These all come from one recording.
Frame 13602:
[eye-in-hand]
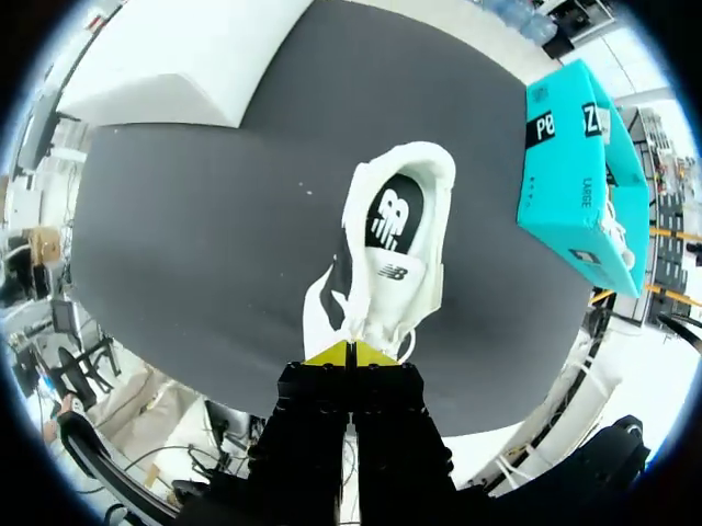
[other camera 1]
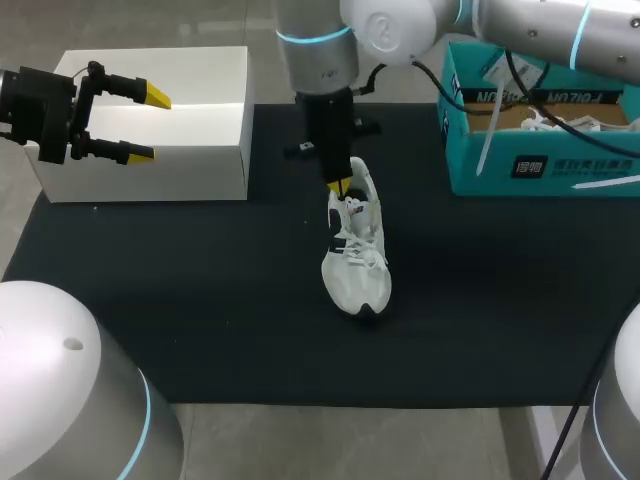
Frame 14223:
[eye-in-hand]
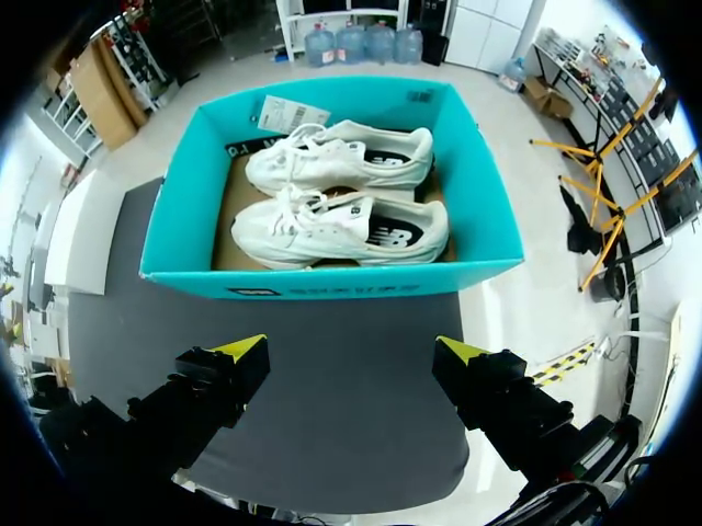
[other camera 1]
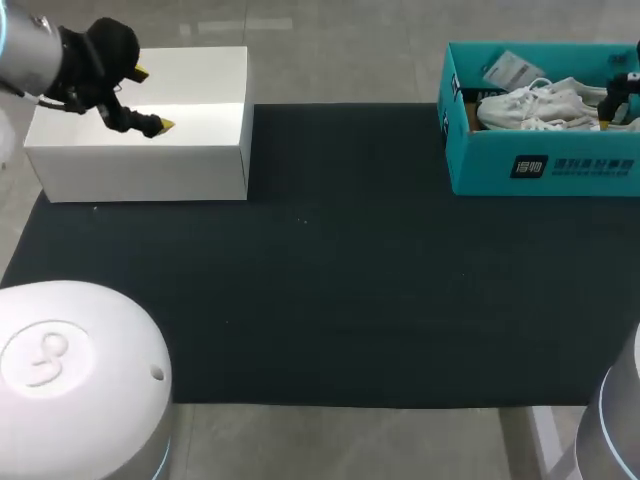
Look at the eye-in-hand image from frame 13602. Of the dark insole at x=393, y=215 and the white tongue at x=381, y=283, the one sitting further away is the dark insole.
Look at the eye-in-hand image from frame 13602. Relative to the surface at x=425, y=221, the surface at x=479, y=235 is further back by 2.7 in.
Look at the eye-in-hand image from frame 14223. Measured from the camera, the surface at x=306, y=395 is 11.2 in away.
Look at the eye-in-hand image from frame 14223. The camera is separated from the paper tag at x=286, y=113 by 12.3 in.
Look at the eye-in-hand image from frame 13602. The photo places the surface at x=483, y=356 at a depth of 12.2 in.
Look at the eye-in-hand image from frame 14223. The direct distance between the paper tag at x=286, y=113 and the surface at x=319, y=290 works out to 11.2 in.
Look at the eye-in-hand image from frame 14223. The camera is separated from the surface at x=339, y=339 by 12.1 in.
